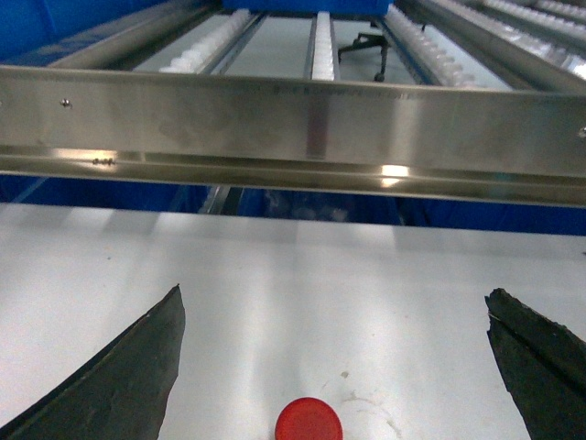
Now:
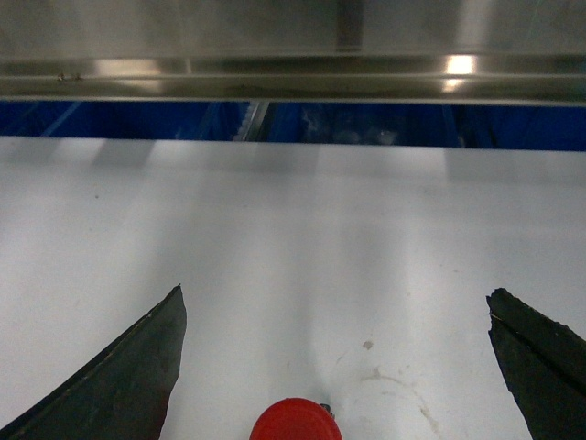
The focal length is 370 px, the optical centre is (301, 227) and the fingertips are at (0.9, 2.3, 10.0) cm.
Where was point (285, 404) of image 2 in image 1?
[298, 403]
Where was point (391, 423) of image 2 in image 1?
[366, 434]
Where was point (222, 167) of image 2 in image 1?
[218, 235]
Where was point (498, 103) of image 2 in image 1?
[429, 197]
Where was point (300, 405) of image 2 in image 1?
[310, 403]
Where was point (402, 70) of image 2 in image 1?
[356, 172]
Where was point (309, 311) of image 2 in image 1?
[297, 349]
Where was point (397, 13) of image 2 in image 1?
[354, 139]
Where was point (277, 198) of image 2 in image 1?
[265, 261]
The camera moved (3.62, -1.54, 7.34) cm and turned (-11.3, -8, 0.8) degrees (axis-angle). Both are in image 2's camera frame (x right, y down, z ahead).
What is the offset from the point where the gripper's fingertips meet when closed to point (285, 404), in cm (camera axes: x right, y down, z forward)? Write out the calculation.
Same point in image 1: (298, 403)
Lens distortion: small
Without the rotation = (298, 403) rotated by (11.3, 8, -0.8) degrees = (350, 321)
Disparity in y = 321 - 404 = -83 px
Pixels from centre = 321 - 227 = 94 px
Depth = (focal length * move down - pixels from centre * move ahead) / disparity = (370 * (-1.54) - 94 * 7.34) / (-83) = (-569.8 - 689.96) / (-83) = -1259.76 / (-83) = 15.2 cm
Right of the camera = (x - centre x) * depth / focal length = (285 - 301) * 15.2 / 370 = -0.7 cm
Down from the camera = (y - centre y) * depth / focal length = (404 - 227) * 15.2 / 370 = 7.3 cm
From the fingertips = (right, down, depth) - fingertips = (-0.7, 7.3, 15.2) - (0.9, 2.3, 10.0) = (-1.6, 5.0, 5.2) cm
If I closed now, would that point be between the fingertips? no
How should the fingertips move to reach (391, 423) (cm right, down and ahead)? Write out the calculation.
Same point in image 1: (366, 434)
Lens distortion: small
Without the rotation = (366, 434) rotated by (11.3, 8, -0.8) degrees = (415, 351)
Disparity in y = 351 - 423 = -72 px
Pixels from centre = 351 - 227 = 124 px
Depth = (focal length * move down - pixels from centre * move ahead) / disparity = (370 * (-1.54) - 124 * 7.34) / (-72) = (-569.8 - 910.16) / (-72) = -1479.96 / (-72) = 20.6 cm
Right of the camera = (x - centre x) * depth / focal length = (391 - 301) * 20.6 / 370 = 5.0 cm
Down from the camera = (y - centre y) * depth / focal length = (423 - 227) * 20.6 / 370 = 10.9 cm
From the fingertips = (right, down, depth) - fingertips = (5.0, 10.9, 20.6) - (0.9, 2.3, 10.0) = (4.1, 8.6, 10.6) cm
If I closed now, would that point be between the fingertips? no
